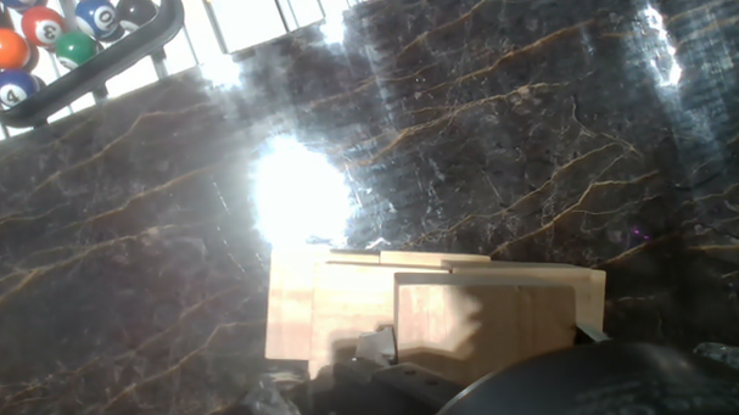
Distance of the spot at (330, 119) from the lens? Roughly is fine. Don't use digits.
Thirty-six centimetres

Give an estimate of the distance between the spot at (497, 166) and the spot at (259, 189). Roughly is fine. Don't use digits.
Sixteen centimetres

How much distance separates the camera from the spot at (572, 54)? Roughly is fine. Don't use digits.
Thirty-six centimetres

